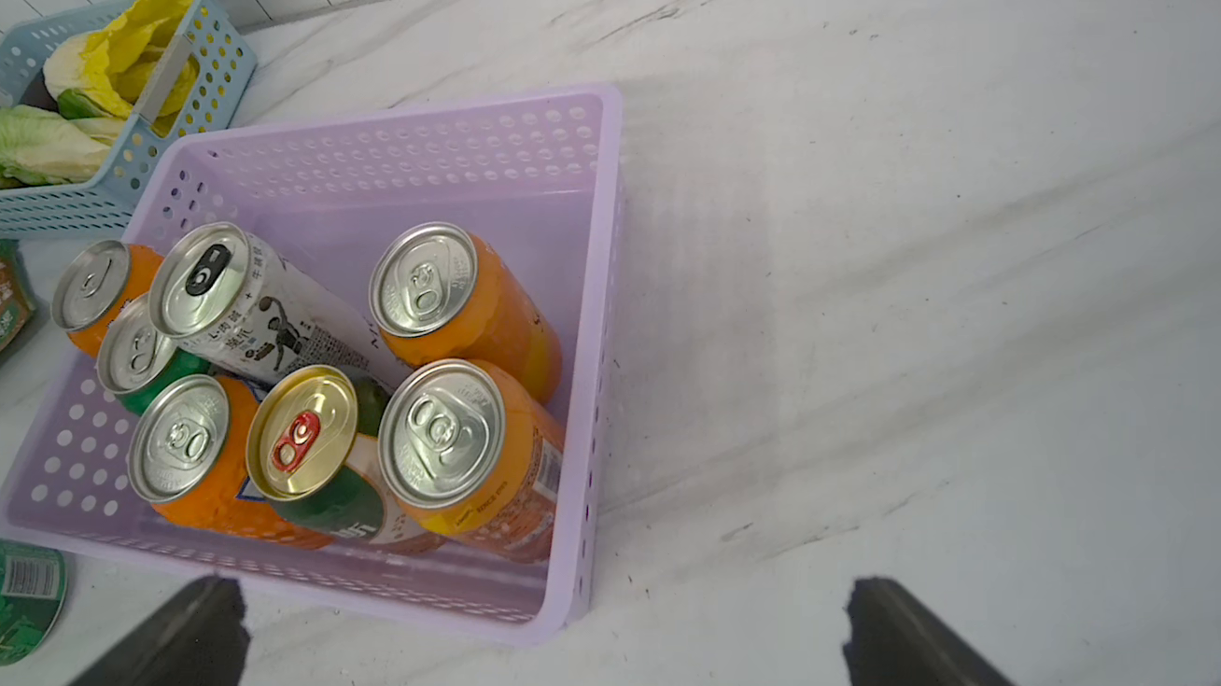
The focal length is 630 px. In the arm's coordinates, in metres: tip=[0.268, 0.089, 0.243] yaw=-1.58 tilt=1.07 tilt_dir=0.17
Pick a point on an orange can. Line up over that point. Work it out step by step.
Orange can: at (471, 442)
Spot straight below the gripper: (707, 667)
Error right in the image ≈ -0.068 m
Error up in the image ≈ 0.065 m
Image right, in the arm's axes = (cos(yaw), sin(yaw)) = (cos(-1.58), sin(-1.58)) = (-0.009, -1.000)
Image up, in the arm's axes = (-sin(yaw), cos(yaw)) = (1.000, -0.009)
Move = error right * image right + error up * image up = -0.068 * (-0.009, -1.000) + 0.065 * (1.000, -0.009) = (0.066, 0.067) m
New position = tip + move = (0.268, 0.089) + (0.066, 0.067) = (0.334, 0.156) m
Distance to move = sqrt(0.066^2 + 0.067^2) = 0.094 m
Lined up to begin with (within 0.02 m)? 0.094 >= 0.02, so no
